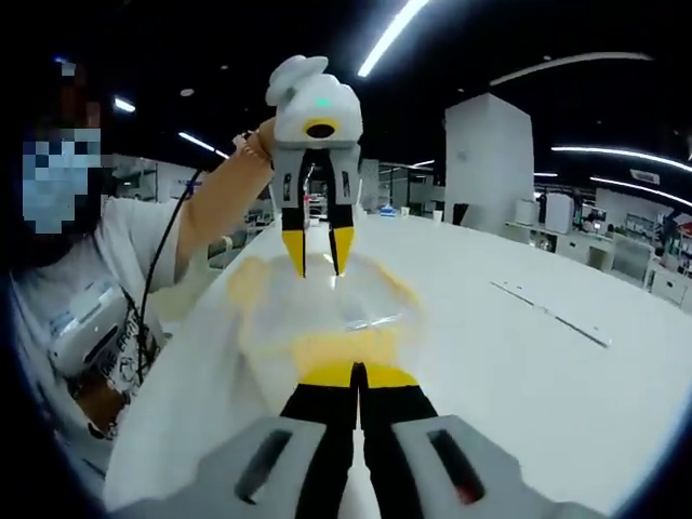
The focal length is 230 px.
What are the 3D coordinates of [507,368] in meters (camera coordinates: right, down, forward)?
(0.159, 0.112, 0.187)

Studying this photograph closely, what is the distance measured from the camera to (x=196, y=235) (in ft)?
0.976

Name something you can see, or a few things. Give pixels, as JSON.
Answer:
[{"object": "box", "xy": [324, 308]}, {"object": "yellow latch", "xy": [335, 348]}]

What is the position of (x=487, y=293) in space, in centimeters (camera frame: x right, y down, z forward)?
(24.1, 5.7, 37.8)

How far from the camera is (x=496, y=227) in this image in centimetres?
251.6

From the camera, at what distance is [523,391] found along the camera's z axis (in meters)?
0.149

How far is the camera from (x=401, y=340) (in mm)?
257

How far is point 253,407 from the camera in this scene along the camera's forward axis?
5.87 inches

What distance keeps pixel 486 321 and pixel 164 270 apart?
50.2 cm

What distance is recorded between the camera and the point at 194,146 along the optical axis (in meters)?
4.037

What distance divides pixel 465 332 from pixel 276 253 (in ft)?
1.814

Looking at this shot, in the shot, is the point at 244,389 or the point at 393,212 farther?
the point at 393,212

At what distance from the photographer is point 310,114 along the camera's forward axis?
0.457ft

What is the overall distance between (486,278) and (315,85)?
1.594ft

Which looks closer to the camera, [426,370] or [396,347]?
[426,370]

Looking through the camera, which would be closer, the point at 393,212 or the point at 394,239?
the point at 394,239

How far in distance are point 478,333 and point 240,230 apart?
6.565ft

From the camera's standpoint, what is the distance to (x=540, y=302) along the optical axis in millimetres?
324
